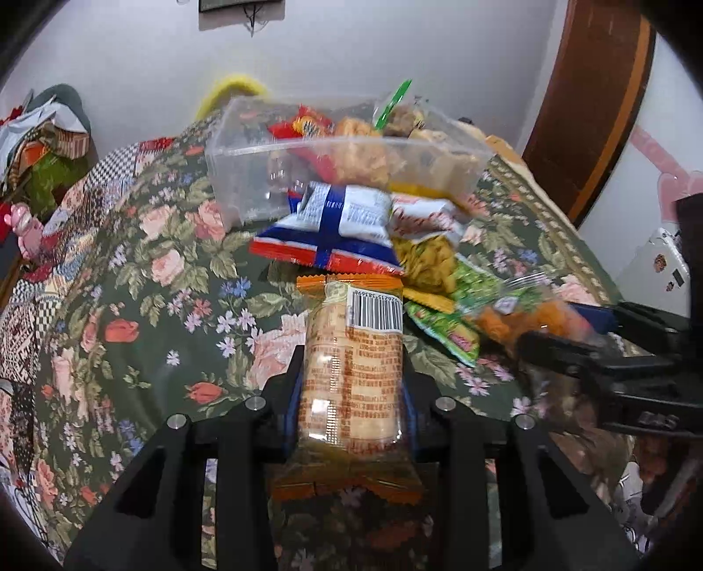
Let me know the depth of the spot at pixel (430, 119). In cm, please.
I'd say 29.0 centimetres.

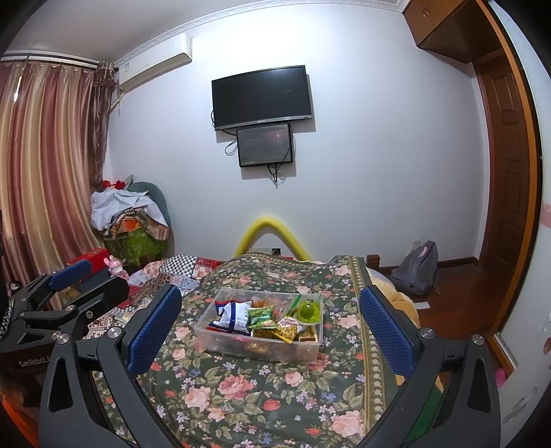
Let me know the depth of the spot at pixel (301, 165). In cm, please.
I'd say 148.8 centimetres.

